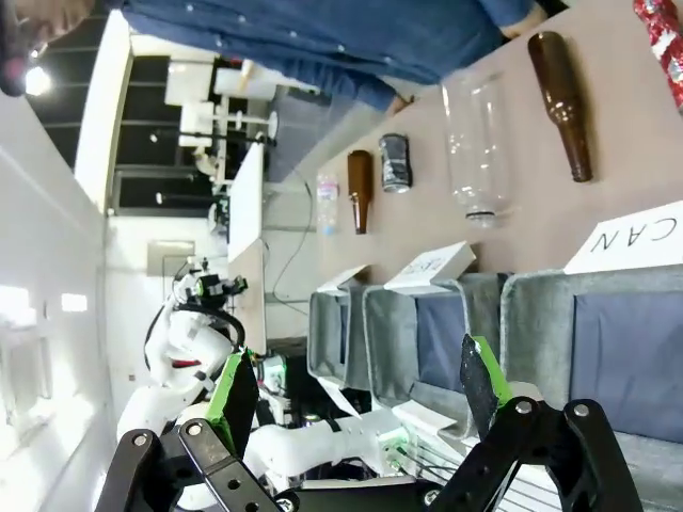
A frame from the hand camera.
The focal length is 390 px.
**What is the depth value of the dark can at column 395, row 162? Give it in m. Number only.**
0.728

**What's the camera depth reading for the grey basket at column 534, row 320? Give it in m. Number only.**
0.417

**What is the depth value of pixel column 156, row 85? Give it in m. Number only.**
4.143

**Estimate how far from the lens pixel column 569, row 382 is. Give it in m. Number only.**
0.396

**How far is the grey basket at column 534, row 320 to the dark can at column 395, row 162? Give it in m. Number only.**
0.426

